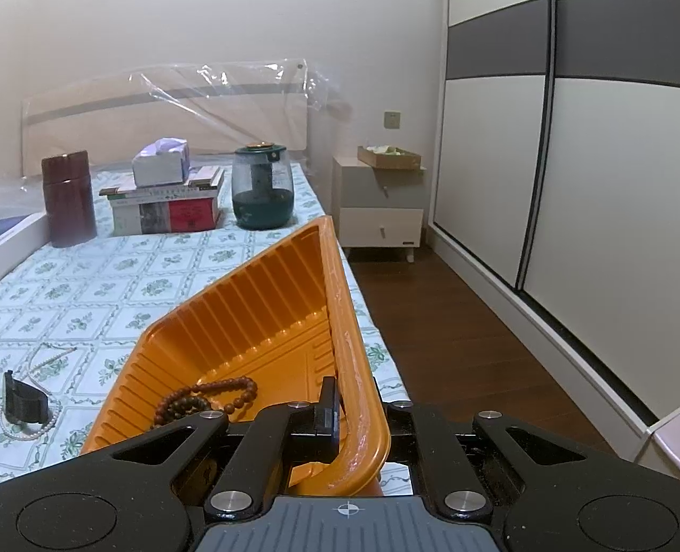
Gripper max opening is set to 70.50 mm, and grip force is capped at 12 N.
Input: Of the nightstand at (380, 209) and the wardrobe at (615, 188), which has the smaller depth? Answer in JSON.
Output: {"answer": "wardrobe"}
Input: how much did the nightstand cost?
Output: Can't tell from the photo
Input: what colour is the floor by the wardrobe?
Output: Dark brown
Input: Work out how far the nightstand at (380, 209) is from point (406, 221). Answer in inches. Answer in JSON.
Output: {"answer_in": 5.9}
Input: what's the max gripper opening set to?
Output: The max gripper opening is set to 70.50 mm.
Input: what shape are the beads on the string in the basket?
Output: Round
